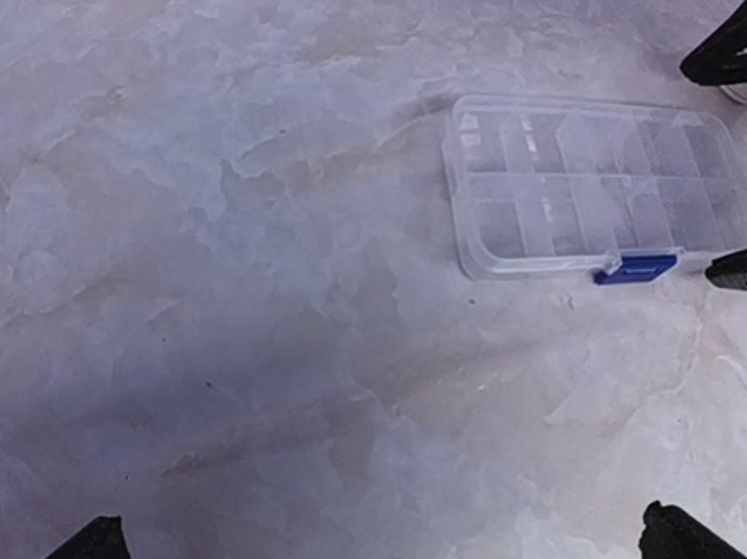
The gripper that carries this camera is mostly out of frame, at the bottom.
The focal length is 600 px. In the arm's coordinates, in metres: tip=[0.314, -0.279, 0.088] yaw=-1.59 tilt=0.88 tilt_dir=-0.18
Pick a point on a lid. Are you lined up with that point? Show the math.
Lid: at (560, 184)
Going straight down, the gripper lands at: (337, 530)
Error right in the picture ≈ 0.086 m
Error up in the picture ≈ 0.123 m
Picture right, in the arm's axes = (cos(yaw), sin(yaw)) = (cos(-1.59), sin(-1.59)) = (-0.019, -1.000)
Picture up, in the arm's axes = (-sin(yaw), cos(yaw)) = (1.000, -0.019)
Move = error right * picture right + error up * picture up = 0.086 * (-0.019, -1.000) + 0.123 * (1.000, -0.019) = (0.121, -0.088) m
Goal = tip + move = (0.314, -0.279) + (0.121, -0.088) = (0.435, -0.367) m
Distance to move = sqrt(0.121^2 + (-0.088)^2) = 0.150 m
Lined up (within 0.02 m)? 0.150 >= 0.02, so no
